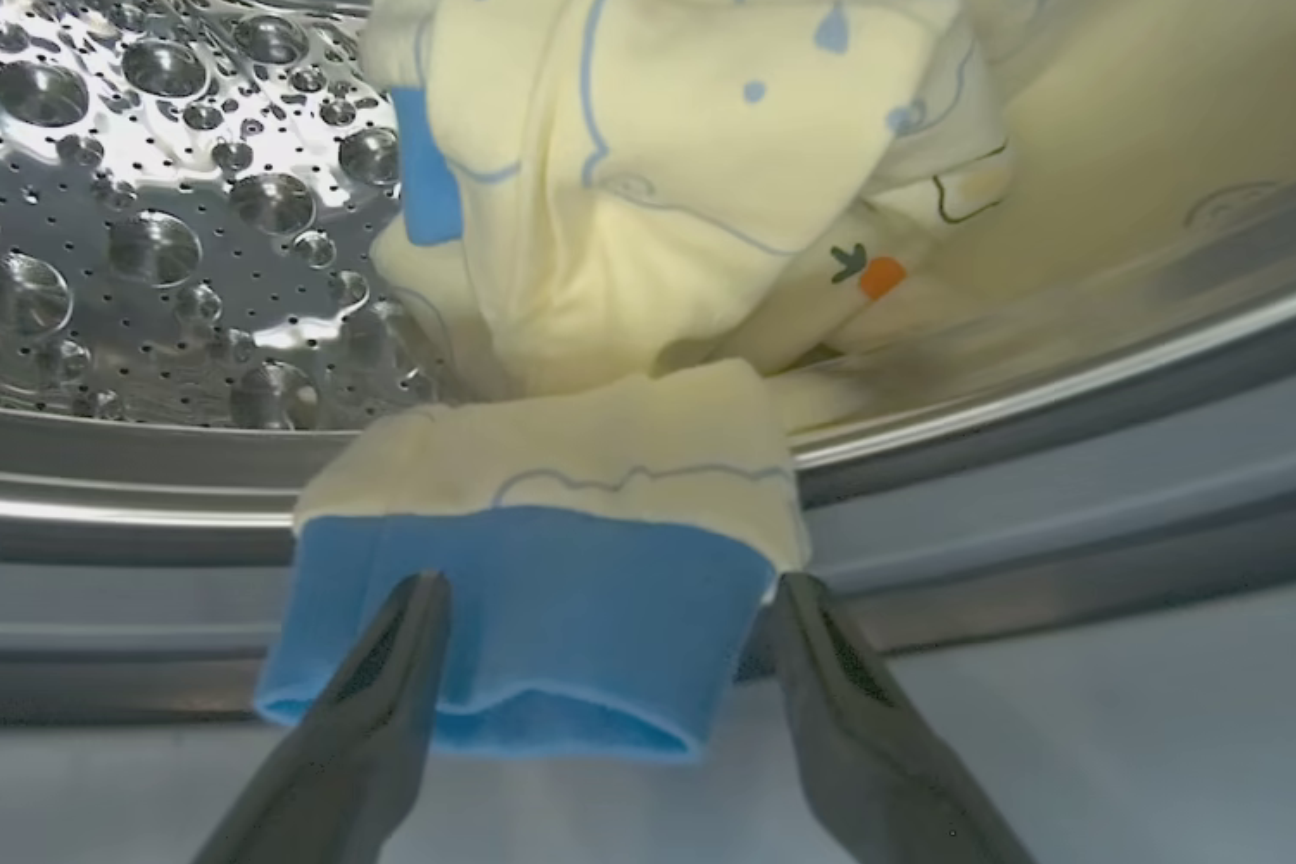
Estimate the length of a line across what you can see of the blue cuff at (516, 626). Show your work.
Actual span ≈ 3.3 cm
Edges: (499, 755), (533, 507)
Span in pixels = sqrt((533 - 499)^2 + (755 - 507)^2) = 250 px
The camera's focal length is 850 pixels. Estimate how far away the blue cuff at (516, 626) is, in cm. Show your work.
Distance = focal length * actual span / span in pixels = 850 * 3.3 / 250 = 11.2 cm
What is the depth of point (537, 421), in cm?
13.3
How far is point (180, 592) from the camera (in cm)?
13.7
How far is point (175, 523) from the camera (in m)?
0.14
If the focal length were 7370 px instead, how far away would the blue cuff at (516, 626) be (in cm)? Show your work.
Distance = focal length * actual span / span in pixels = 7370 * 3.3 / 250 = 97.3 cm
